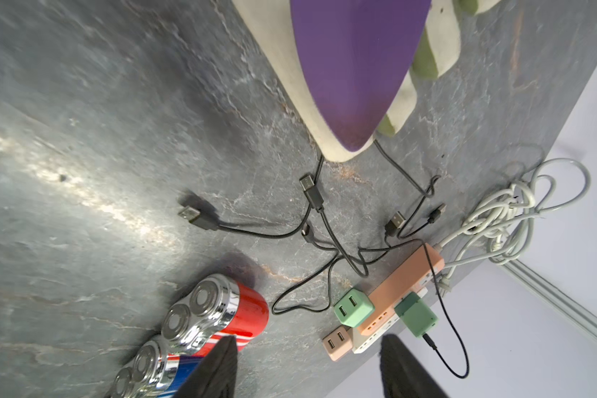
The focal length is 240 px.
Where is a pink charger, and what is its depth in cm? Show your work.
Location: (336, 342)
Edges: (326, 351), (350, 334)
Size in the image = √((350 − 326)² + (351 − 334)²) = 29 px
True size ≈ 4.3 cm
Distance = focal length × true size ÷ size in the image = 240 × 4.3 ÷ 29 = 35.6 cm
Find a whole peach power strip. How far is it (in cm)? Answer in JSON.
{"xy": [399, 286], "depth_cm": 35.3}
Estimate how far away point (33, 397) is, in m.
0.156
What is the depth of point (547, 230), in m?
0.573
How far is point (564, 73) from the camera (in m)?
0.274
